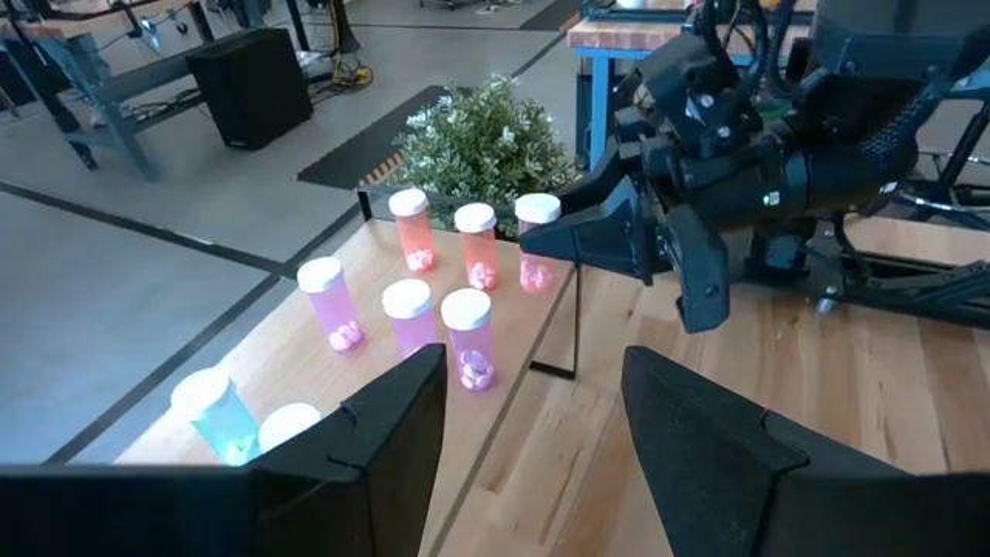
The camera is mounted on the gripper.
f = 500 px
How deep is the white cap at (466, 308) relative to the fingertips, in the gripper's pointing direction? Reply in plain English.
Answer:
Along the gripper's pointing direction, the white cap at (466, 308) lies ahead of the fingertips by 0.152 meters.
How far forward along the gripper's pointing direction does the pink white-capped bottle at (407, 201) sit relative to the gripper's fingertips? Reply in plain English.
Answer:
The forward distance from the fingertips along the gripper's axis to the pink white-capped bottle at (407, 201) is 0.265 meters.
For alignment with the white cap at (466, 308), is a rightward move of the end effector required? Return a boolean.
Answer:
False
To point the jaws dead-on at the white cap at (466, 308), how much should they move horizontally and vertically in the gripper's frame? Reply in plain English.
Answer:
In the end effector's frame, pointing the fingers straight at the white cap at (466, 308) calls for a shift of 0.028 meters left and 0.050 meters down.
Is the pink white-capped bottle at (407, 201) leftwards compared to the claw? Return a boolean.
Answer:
True
